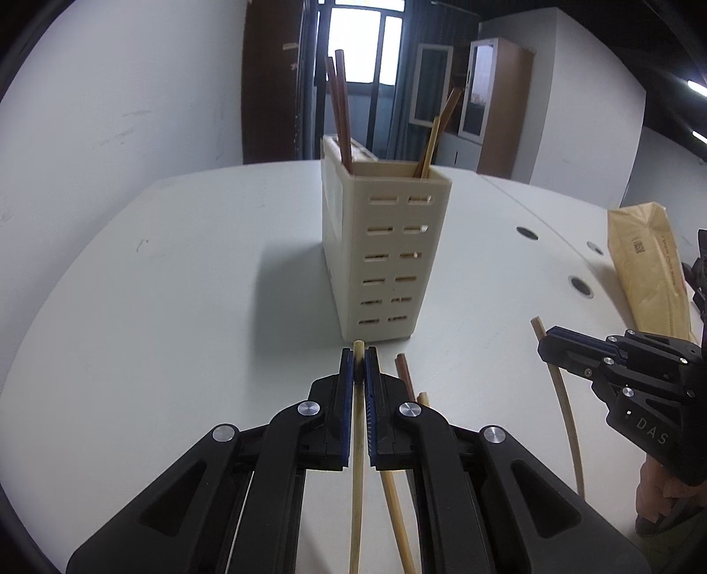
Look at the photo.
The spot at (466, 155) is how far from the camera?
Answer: 214.7 centimeters.
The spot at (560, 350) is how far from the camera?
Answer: 12.4 centimeters.
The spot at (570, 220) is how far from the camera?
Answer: 69.0 centimeters.
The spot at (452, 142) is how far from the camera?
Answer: 234.0 centimeters.
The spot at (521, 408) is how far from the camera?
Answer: 21.7 centimeters.
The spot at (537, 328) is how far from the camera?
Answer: 14.4 centimeters.
